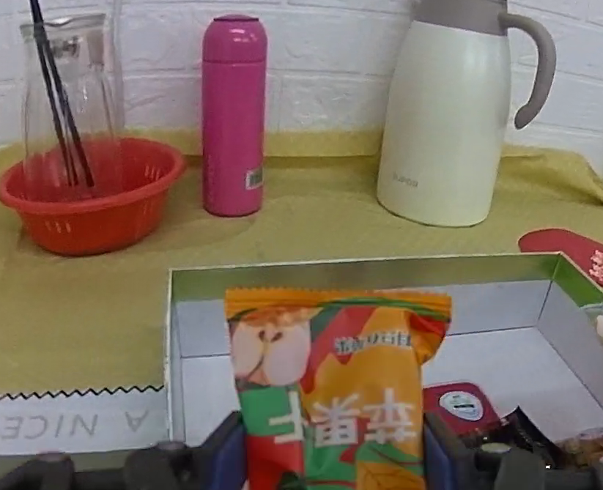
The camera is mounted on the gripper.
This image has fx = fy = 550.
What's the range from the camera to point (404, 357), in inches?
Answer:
Roughly 5.7 in from the viewpoint.
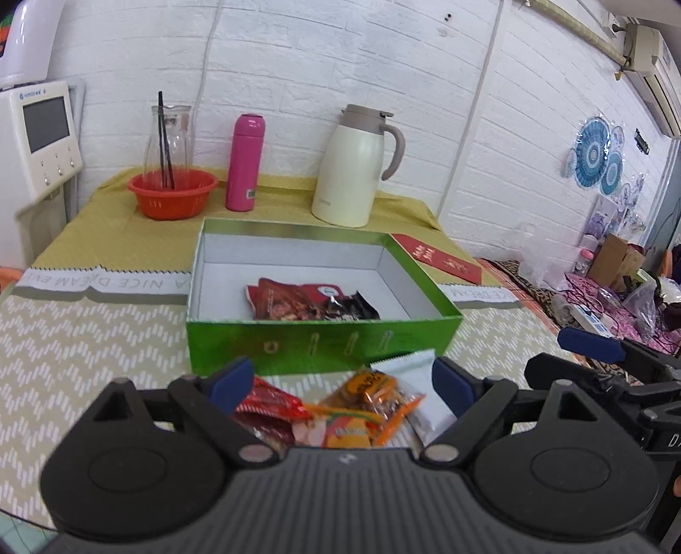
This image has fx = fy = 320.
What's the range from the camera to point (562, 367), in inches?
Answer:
Roughly 4.8 in from the viewpoint.
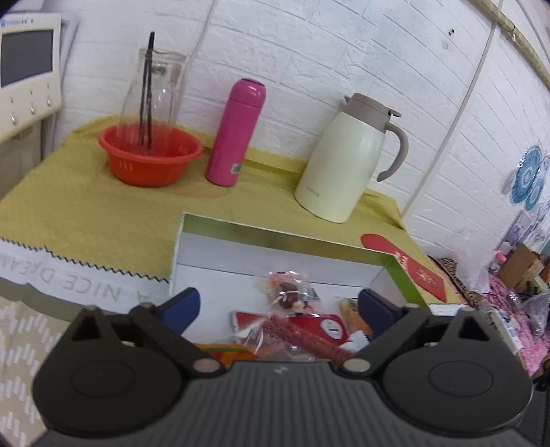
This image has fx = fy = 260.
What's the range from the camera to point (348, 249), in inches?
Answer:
Roughly 12.0 in from the viewpoint.
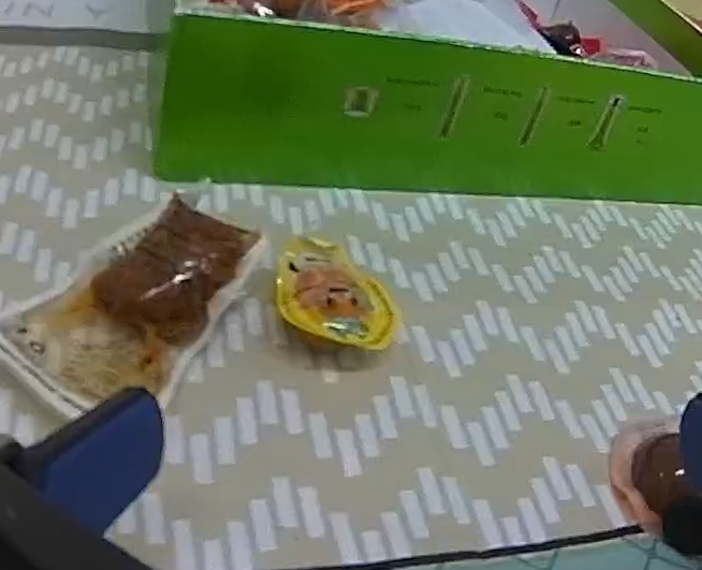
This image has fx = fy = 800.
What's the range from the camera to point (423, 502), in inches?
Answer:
Roughly 8.4 in from the viewpoint.
